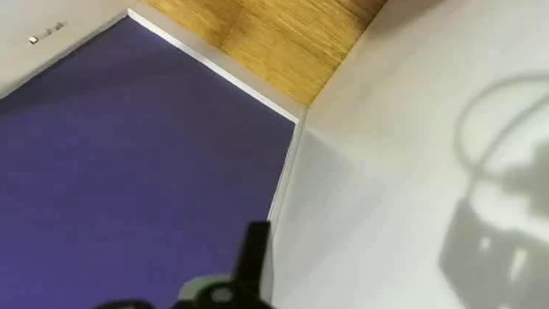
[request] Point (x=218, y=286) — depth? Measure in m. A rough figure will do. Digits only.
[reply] 0.12
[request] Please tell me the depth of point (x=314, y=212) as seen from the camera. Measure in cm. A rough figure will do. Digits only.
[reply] 81
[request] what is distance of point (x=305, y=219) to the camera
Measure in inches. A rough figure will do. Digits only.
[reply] 33
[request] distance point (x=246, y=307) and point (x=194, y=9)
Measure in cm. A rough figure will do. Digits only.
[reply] 127
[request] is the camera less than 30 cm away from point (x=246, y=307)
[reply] yes
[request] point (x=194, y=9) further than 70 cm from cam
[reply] yes
